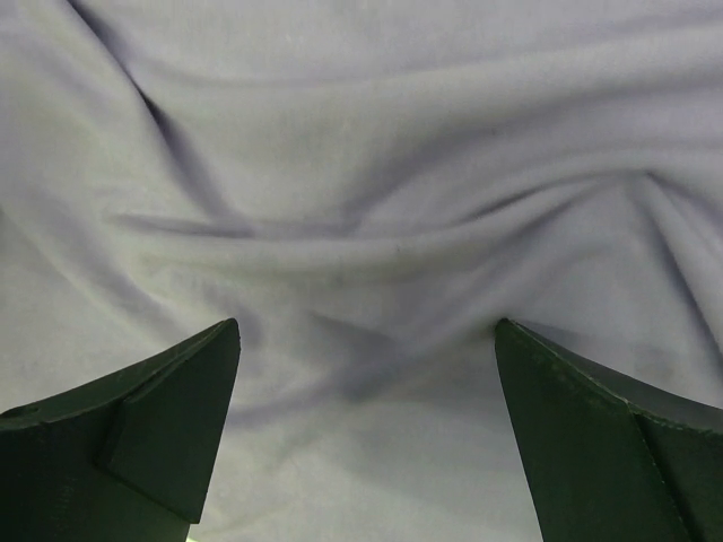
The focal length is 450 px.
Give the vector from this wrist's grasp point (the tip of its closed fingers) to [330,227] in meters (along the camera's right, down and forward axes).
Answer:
(-0.013, -0.036, 0.011)

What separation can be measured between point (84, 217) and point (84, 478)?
0.157 meters

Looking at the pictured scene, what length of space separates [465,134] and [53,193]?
0.178m

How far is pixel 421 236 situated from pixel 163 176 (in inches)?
4.14

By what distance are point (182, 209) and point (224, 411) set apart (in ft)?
0.280

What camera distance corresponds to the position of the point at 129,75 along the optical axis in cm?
17.0

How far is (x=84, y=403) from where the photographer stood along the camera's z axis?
0.256 feet

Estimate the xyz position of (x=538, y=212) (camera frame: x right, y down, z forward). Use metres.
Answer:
(0.053, -0.020, 0.139)

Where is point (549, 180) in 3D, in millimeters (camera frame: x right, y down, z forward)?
(55, -30, 135)

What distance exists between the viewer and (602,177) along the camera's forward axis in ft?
0.430

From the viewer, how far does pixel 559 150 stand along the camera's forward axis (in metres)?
0.132

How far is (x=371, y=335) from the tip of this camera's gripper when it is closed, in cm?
1.8

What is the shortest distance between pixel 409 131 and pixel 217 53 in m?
0.075

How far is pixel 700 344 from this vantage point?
13.5 centimetres

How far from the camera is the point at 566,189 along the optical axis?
0.135 m

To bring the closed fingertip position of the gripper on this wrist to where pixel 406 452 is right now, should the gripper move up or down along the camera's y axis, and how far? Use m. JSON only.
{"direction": "down", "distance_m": 0.051}

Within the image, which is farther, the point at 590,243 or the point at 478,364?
the point at 478,364

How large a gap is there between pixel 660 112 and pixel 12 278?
275 millimetres

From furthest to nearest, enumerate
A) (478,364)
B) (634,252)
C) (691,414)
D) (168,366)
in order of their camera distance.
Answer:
(478,364) > (634,252) > (168,366) > (691,414)

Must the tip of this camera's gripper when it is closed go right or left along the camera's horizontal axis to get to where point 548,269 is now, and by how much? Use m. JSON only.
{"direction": "right", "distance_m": 0.059}

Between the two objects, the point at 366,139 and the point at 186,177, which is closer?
the point at 366,139

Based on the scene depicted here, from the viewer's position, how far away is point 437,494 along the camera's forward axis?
0.579 ft

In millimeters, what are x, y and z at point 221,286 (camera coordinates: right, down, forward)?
(-60, 3, 180)

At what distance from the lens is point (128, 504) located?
0.267 ft

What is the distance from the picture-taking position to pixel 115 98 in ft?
0.563

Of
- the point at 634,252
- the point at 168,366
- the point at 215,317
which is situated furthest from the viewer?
the point at 215,317

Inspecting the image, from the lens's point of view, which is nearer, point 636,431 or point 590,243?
point 636,431
